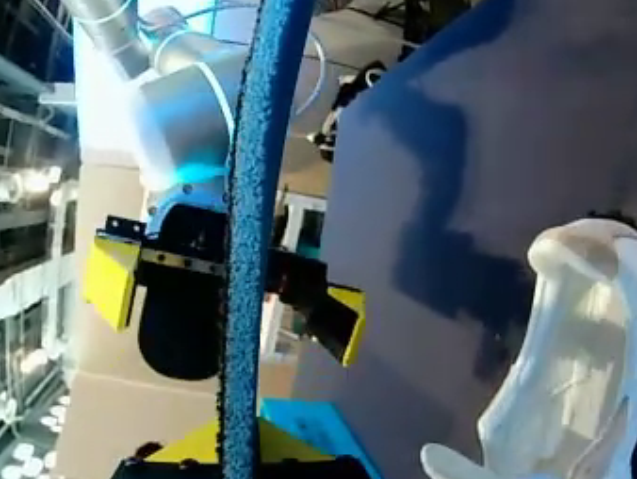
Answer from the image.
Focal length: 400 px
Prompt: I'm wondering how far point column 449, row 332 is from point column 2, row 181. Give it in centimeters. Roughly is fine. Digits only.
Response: 656

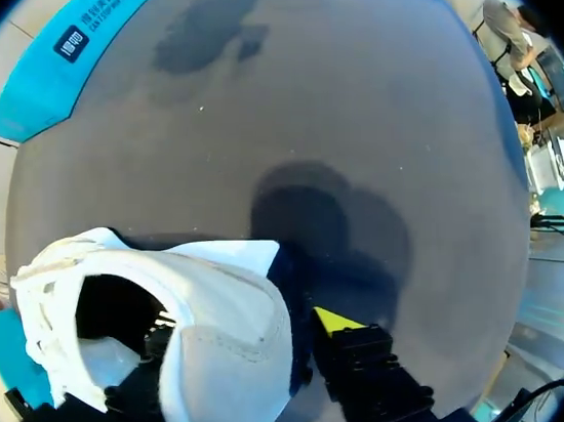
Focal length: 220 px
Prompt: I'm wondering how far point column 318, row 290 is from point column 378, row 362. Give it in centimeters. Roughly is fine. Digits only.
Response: 8

